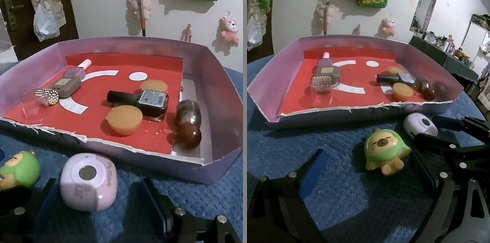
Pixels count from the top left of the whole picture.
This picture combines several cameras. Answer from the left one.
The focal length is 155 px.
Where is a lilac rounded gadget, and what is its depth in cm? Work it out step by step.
Position in the image: (89, 185)
Opposite edges: (59, 182), (117, 182)
Apparent size = 117 - 59 = 58 px
Physical size ≈ 4.4 cm
Distance = focal length * physical size / apparent size = 155 * 4.4 / 58 = 11.8 cm
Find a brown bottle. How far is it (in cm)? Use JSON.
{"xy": [187, 122], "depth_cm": 13.7}
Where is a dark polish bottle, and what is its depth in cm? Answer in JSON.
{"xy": [144, 100], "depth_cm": 16.6}
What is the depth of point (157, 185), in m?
0.12
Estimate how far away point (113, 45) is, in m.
0.26
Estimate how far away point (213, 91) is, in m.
0.15
